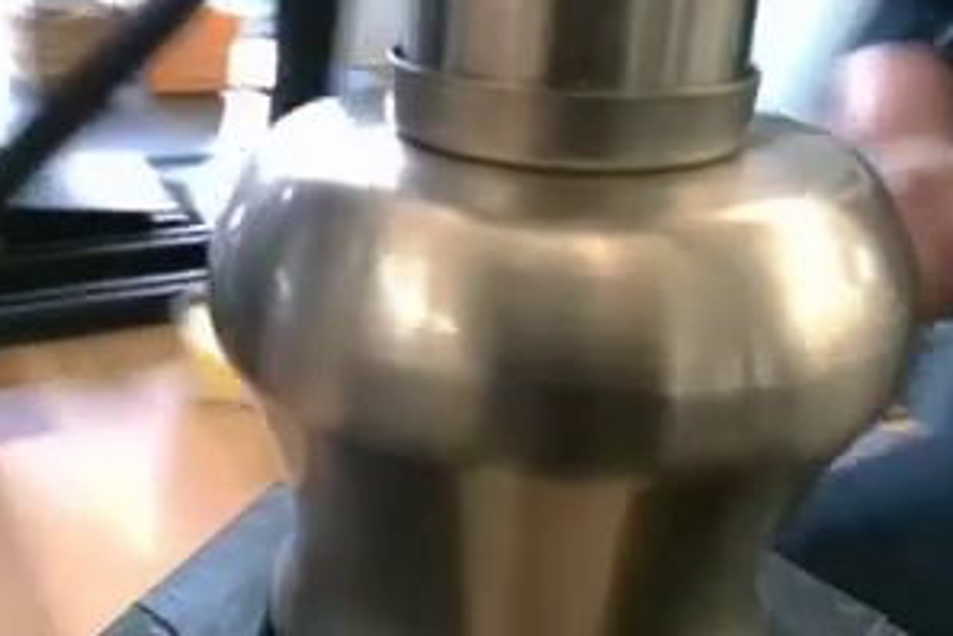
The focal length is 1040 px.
**Actual length of the rounded bulge at pixel (482, 313), please. Report lengths in millimetres.**
42 mm.

**Report the depth value at the rounded bulge at pixel (482, 313). Report lengths in millimetres.**
55 mm.

**How wide must the gripper open to fit around the rounded bulge at pixel (482, 313), in millimetres?**
16 mm.

**What's the depth to the silvery socket stand at pixel (559, 303), in millimetres?**
54 mm.

